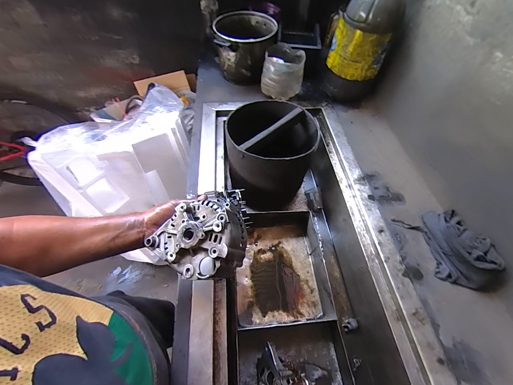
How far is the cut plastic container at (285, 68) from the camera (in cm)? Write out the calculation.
Endpoints: (287, 44), (278, 100)
Actual span ≈ 23.0 cm
Span in the image = √((287 - 278)² + (100 - 44)²) = 57 px
Focal length ≈ 230 px
Depth = focal length · actual span / span in the image = 230 · 23.0 / 57 = 92.8 cm
